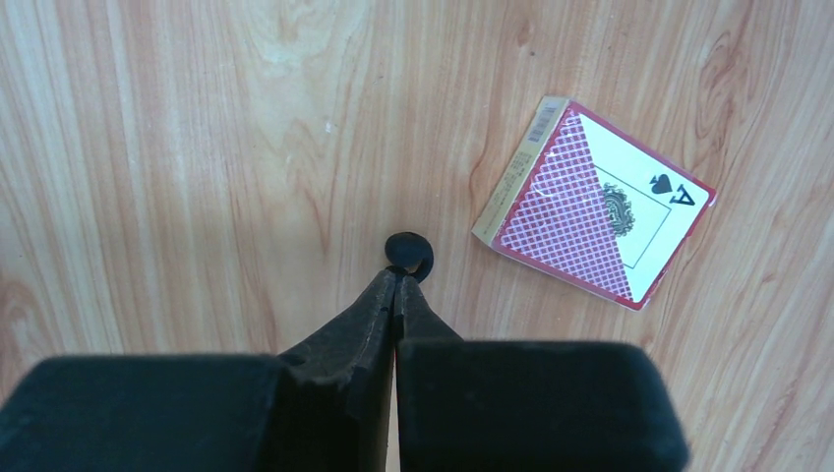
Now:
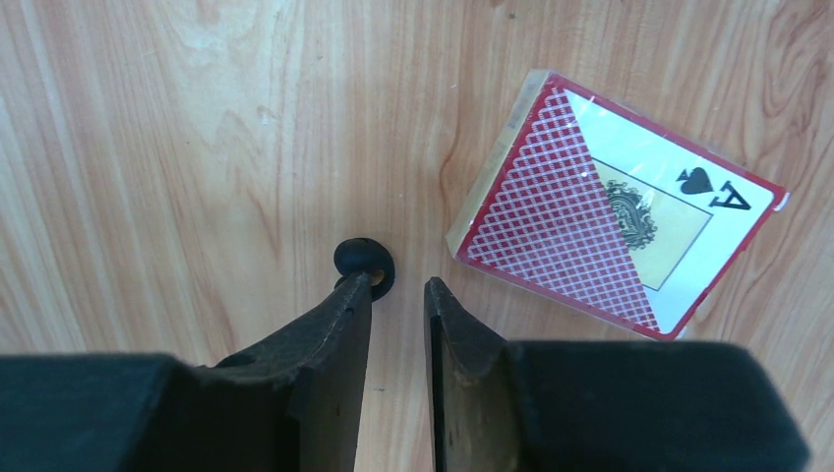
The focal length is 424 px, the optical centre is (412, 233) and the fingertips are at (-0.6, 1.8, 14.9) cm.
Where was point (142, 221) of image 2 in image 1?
[199, 220]
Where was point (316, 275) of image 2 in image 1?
[359, 267]
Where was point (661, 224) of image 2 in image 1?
[637, 217]
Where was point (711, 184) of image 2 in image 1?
[671, 186]
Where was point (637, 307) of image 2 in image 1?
[619, 282]
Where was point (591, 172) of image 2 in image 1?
[593, 176]
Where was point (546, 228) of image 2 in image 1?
[559, 220]
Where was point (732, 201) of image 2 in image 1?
[683, 199]
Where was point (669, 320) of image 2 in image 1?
[639, 291]
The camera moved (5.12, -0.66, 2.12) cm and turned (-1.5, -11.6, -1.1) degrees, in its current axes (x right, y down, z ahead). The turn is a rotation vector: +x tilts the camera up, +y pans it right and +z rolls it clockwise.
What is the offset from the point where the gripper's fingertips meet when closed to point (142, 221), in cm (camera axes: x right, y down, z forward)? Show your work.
Same point in image 1: (199, 220)
Lens distortion: small
With the camera's turn undone = (199, 220) rotated by (1.5, 11.6, 1.1) degrees = (298, 207)
Disparity in x = 298 - 142 = 156 px
Pixels from centre = 298 - 412 = -114 px
Depth = (focal length * move right - pixels from centre * move ahead) / disparity = (424 * 5.12 - (-114) * 2.12) / 156 = (2170.88 - (-241.68)) / 156 = 2412.56 / 156 = 15.5 cm
Right of the camera ≈ -10.1 cm
Down from the camera ≈ -0.4 cm
Offset = (right, down, depth) - fingertips = (-10.1, -0.4, 15.5) - (-0.6, 1.8, 14.9) = (-9.5, -2.2, 0.6) cm
Between the fingers? no
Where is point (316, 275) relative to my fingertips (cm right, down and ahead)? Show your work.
Same point in image 1: (359, 267)
Lens distortion: small
With the camera's turn undone = (359, 267) rotated by (1.5, 11.6, 1.1) degrees = (445, 255)
Disparity in x = 445 - 316 = 129 px
Pixels from centre = 445 - 412 = 33 px
Depth = (focal length * move right - pixels from centre * move ahead) / disparity = (424 * 5.12 - 33 * 2.12) / 129 = (2170.88 - 69.96) / 129 = 2100.92 / 129 = 16.3 cm
Right of the camera = (x - centre x) * depth / focal length = (316 - 412) * 16.3 / 424 = -3.7 cm
Down from the camera = (y - centre y) * depth / focal length = (275 - 233) * 16.3 / 424 = 1.6 cm
Offset = (right, down, depth) - fingertips = (-3.7, 1.6, 16.3) - (-0.6, 1.8, 14.9) = (-3.1, -0.2, 1.4) cm
Between the fingers? maybe
